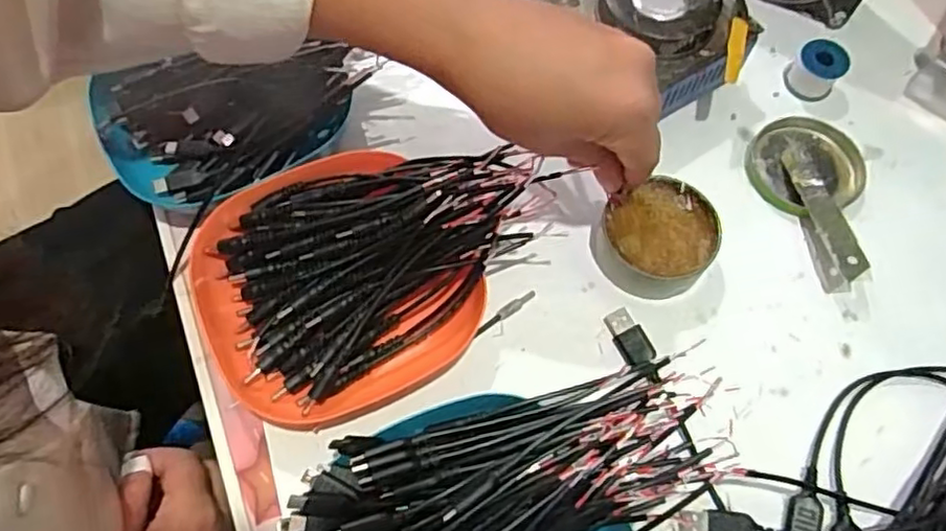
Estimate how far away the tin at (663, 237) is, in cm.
37.4
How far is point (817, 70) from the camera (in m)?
0.412
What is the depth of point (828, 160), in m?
0.406
